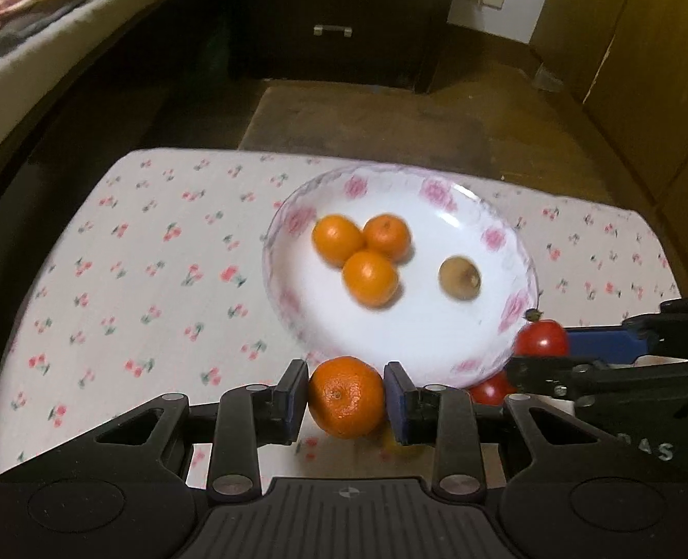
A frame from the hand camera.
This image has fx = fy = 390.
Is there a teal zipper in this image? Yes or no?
no
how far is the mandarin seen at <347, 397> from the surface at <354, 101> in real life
39.4 centimetres
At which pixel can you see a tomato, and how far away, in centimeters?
<542, 339>, 16.8 centimetres
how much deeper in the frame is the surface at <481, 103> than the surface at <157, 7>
55.0 centimetres
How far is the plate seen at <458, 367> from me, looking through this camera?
21.9 centimetres
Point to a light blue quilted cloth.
I'd need a view that shows the light blue quilted cloth, and this one doesn't.
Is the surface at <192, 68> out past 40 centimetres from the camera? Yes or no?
yes
